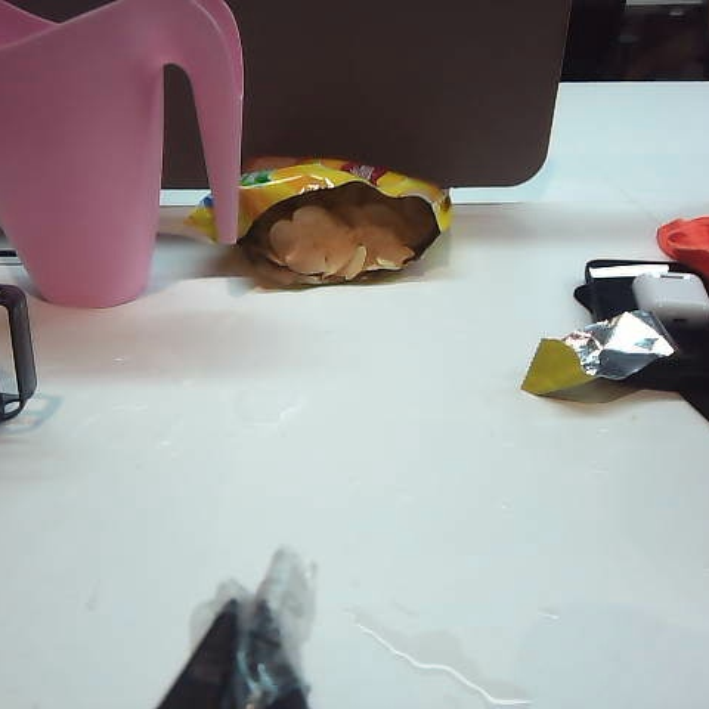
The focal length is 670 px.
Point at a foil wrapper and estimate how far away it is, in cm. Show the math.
Location: (615, 347)
Opposite edges: (525, 379), (665, 332)
Span in the image = sqrt((665 - 525)^2 + (379 - 332)^2) = 148 px
Physical span ≈ 8.8 cm
Depth = focal length * physical span / span in the image = 670 * 8.8 / 148 = 39.8 cm
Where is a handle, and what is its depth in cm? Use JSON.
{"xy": [8, 296], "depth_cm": 35.4}
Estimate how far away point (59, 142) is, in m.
0.43
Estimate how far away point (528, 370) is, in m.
0.41
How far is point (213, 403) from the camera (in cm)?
40.0
